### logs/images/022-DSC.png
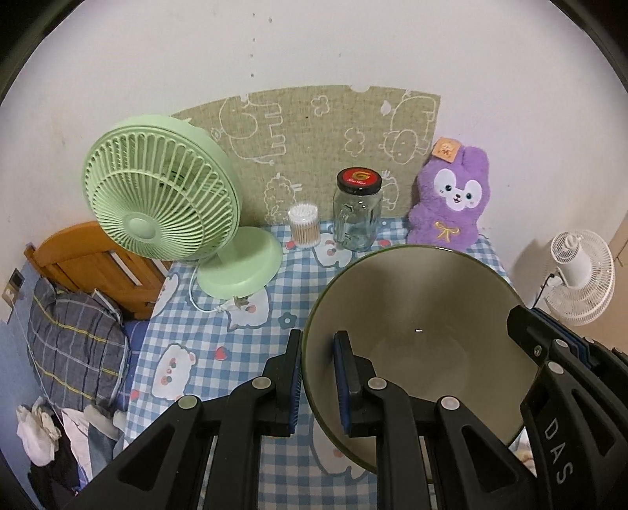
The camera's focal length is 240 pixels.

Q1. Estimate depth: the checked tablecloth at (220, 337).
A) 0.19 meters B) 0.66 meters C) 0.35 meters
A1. C

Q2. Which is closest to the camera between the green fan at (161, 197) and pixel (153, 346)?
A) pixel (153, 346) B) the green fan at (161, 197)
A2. B

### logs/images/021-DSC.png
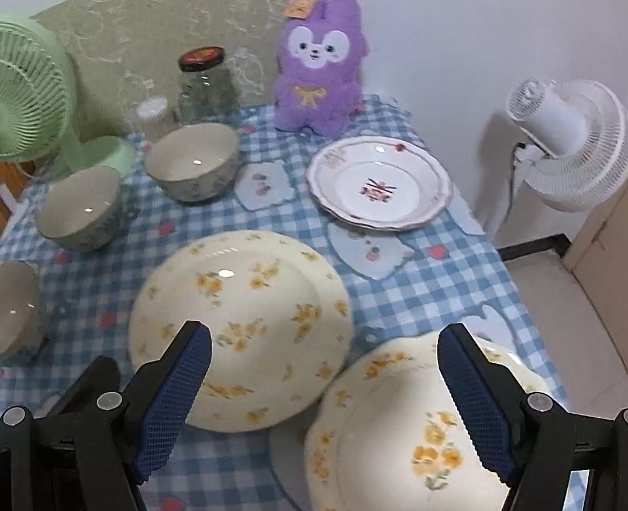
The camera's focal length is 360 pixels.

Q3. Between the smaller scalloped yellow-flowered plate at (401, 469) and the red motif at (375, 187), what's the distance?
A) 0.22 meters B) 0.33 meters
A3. B

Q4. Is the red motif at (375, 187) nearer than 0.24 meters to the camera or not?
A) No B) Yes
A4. A

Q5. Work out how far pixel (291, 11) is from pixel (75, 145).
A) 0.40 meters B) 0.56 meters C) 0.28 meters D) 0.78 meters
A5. A

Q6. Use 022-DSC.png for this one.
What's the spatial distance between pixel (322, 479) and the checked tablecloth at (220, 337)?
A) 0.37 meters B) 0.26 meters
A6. B

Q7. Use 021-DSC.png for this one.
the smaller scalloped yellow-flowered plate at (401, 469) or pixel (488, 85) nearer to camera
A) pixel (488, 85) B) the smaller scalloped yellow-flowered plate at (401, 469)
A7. B

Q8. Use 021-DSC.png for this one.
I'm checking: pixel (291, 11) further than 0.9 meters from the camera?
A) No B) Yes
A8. A

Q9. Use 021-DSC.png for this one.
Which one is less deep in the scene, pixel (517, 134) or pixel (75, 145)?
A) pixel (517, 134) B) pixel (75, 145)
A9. B

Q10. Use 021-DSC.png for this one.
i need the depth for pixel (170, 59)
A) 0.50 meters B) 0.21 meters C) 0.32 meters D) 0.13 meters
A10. A

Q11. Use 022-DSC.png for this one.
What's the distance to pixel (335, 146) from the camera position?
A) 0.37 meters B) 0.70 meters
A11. A

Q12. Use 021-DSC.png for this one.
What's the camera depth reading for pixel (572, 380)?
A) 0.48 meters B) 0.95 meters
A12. B

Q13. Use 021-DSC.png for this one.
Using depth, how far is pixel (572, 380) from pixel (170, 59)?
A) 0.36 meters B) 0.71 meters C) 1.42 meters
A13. C

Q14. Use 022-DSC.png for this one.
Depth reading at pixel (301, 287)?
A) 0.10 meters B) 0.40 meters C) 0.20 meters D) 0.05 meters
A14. B

